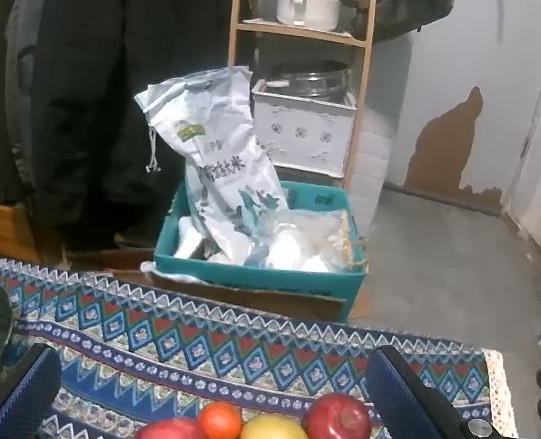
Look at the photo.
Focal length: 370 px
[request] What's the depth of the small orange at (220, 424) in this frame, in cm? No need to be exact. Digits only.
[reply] 31
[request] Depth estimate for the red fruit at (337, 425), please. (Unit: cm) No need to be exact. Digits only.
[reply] 31
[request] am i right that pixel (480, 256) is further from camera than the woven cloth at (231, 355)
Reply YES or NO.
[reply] YES
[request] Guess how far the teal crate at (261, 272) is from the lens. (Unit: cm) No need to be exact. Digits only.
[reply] 58
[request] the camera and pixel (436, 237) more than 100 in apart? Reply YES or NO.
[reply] NO
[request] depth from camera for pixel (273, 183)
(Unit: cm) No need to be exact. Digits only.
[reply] 74
